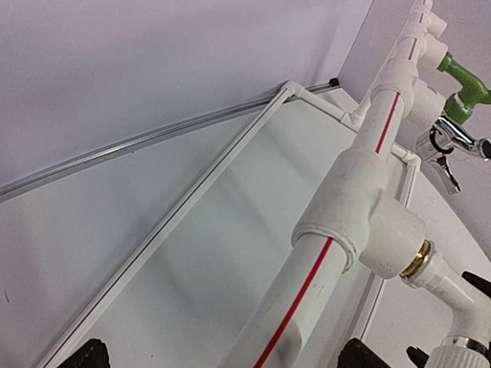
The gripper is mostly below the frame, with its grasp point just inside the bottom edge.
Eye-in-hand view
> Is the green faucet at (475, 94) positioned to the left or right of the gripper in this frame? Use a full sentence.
Compared with the jaws, the green faucet at (475, 94) is off to the right.
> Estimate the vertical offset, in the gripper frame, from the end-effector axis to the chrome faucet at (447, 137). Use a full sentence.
From the hand camera's perspective, the chrome faucet at (447, 137) is offset from the gripper centerline by 1.1 inches up.
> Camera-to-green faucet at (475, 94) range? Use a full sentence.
By my estimate, the green faucet at (475, 94) is 12.2 inches from the camera.
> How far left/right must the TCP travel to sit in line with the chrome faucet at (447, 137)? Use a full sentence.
Lining my fingers up with the chrome faucet at (447, 137) takes a sideways move of 7.6 inches right.
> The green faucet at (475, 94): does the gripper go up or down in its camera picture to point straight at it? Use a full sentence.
To point straight at the green faucet at (475, 94), the robot's hand shifts in its camera picture up.
